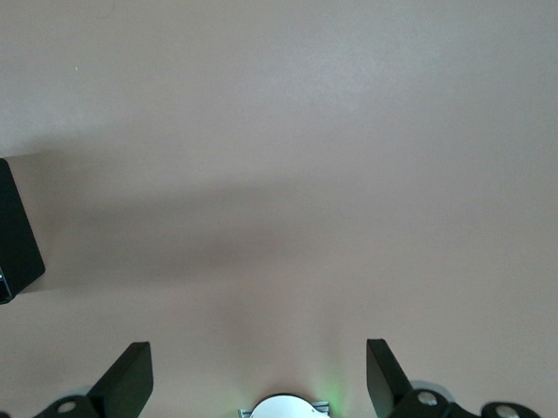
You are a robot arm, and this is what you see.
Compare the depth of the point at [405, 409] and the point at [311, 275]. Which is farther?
point at [311, 275]
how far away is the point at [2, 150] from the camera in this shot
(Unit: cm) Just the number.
64.4
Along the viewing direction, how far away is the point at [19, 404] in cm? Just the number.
77.3
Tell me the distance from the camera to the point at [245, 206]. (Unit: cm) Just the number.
65.0
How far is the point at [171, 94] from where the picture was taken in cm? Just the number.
61.0
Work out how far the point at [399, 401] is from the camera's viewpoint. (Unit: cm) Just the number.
11.2
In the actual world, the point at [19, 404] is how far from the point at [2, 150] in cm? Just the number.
54.1
